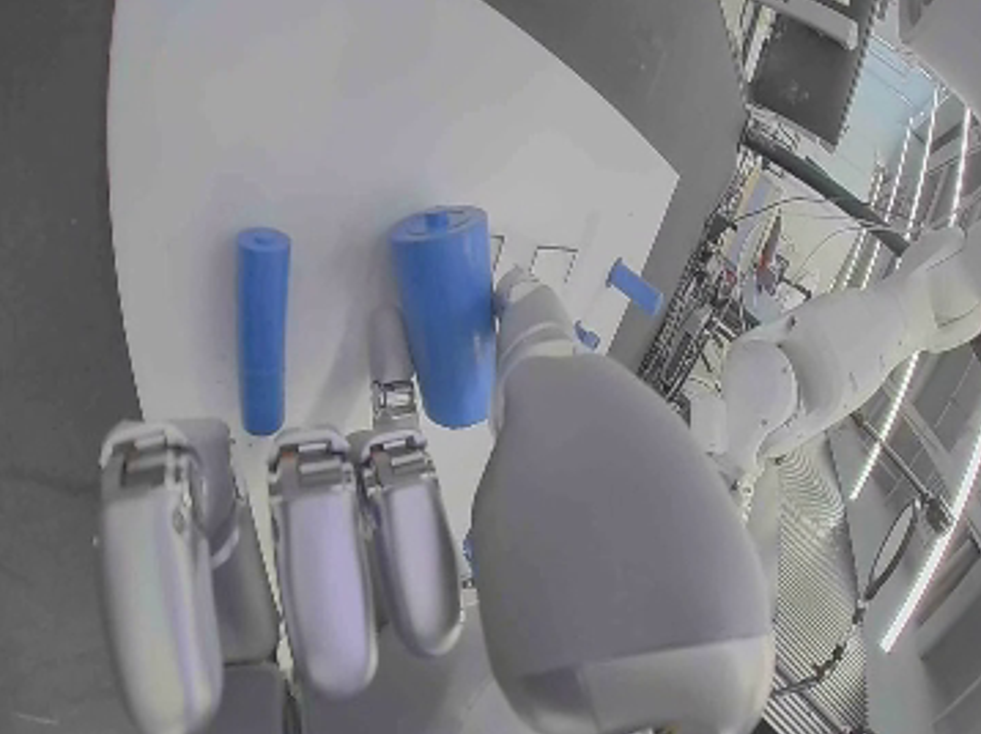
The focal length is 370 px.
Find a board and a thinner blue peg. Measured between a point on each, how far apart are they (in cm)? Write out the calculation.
Board: pixel (313, 58), depth ~ 7.6 cm
Thinner blue peg: pixel (261, 330), depth ~ 8.7 cm
Offset in the image plane ~ 5.8 cm
Depth offset = 8.7 - 7.6 = 1.1 cm
Distance = sqrt(offset in the image plane**2 + depth offset**2) = sqrt(5.8**2 + 1.1**2) = 5.9 cm
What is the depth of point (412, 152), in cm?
11.2
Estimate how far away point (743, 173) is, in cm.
54.9
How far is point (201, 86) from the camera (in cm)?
6.0
